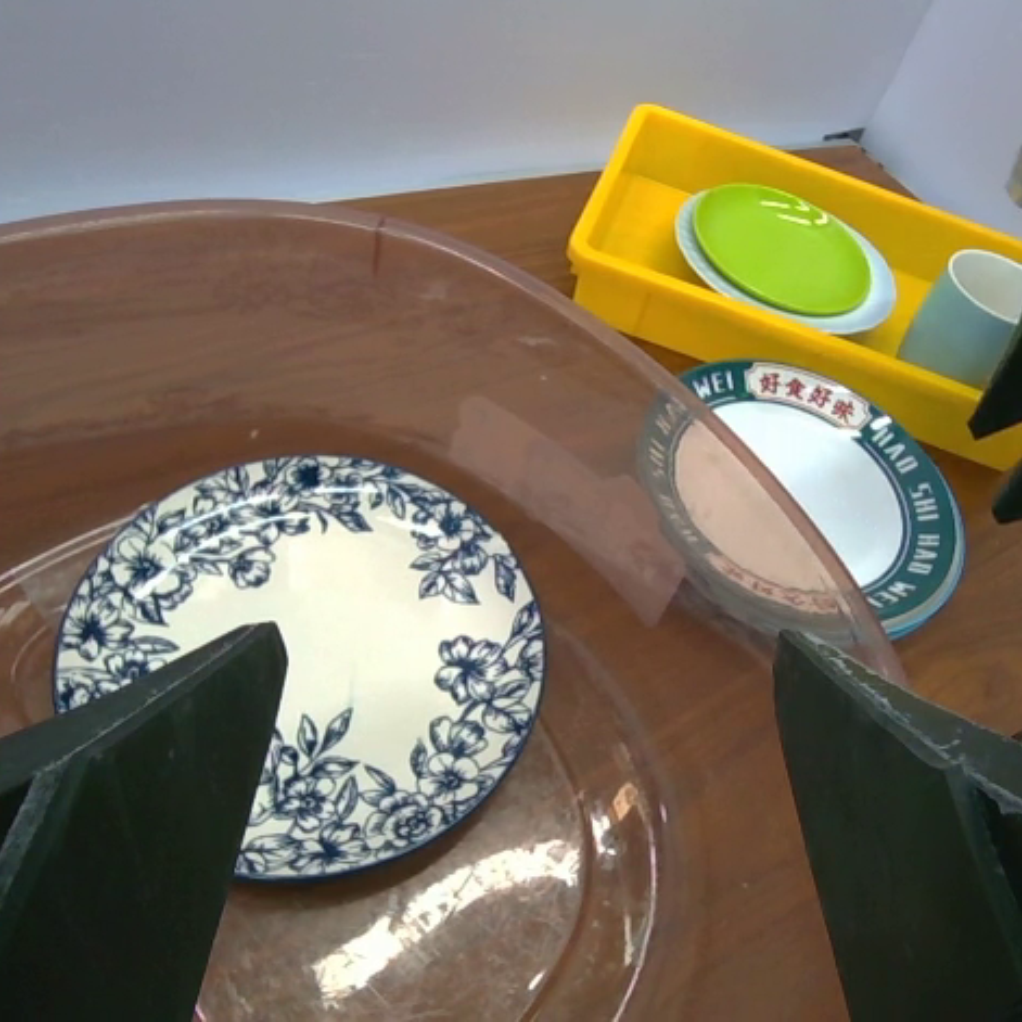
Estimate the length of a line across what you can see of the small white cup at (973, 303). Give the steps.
Real span ≈ 9.3 cm
Endpoints: (941, 373), (996, 255)
Span in the image = √((996 − 941)² + (373 − 255)²) = 130 px
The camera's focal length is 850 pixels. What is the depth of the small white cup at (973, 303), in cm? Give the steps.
Distance = focal length × real span ÷ span in the image = 850 × 9.3 ÷ 130 = 60.8 cm
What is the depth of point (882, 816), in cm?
9.9
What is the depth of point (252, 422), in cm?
47.0
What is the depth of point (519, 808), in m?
0.39
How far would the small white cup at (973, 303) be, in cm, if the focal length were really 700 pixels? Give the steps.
Distance = focal length × real span ÷ span in the image = 700 × 9.3 ÷ 130 = 50.1 cm
